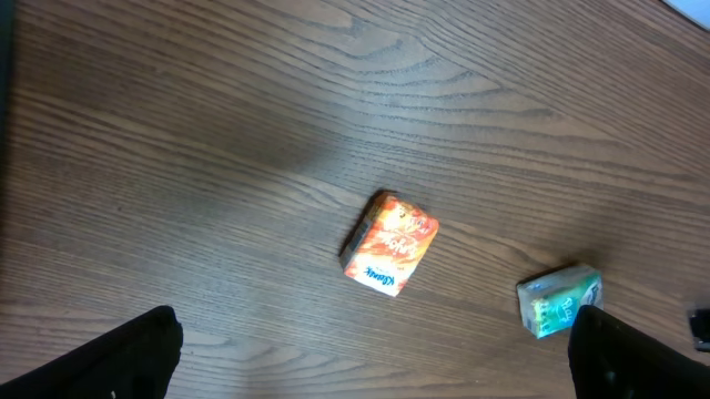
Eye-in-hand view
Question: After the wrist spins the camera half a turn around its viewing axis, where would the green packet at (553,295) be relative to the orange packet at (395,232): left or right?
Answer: Left

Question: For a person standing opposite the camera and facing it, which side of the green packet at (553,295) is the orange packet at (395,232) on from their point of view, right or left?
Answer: Right

